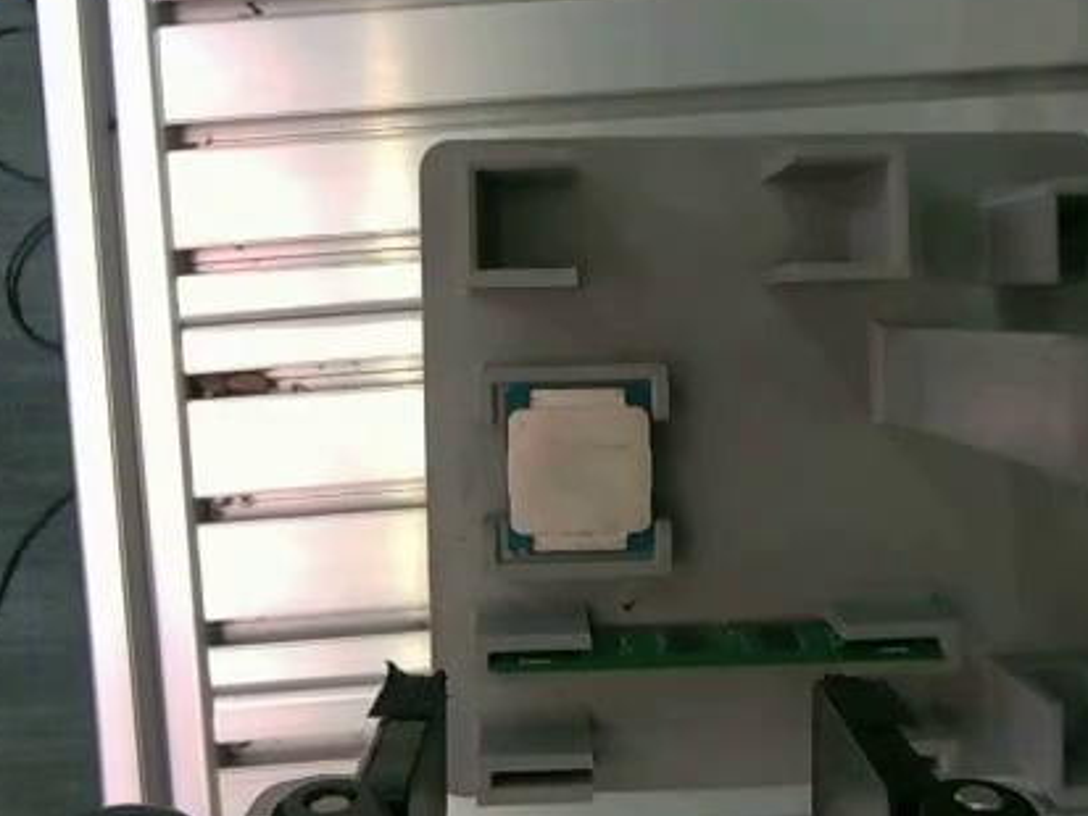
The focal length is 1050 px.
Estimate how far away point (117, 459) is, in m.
0.331
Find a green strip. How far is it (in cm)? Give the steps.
Pixel: (749, 640)
Opposite edges: (493, 653), (933, 639)
Span in the image = √((933 − 493)² + (653 − 639)²) = 440 px
True span ≈ 13.2 cm
Distance from the camera = focal length × true span ÷ span in the image = 1050 × 13.2 ÷ 440 = 31.5 cm
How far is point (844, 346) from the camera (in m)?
0.331
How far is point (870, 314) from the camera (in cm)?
33.1
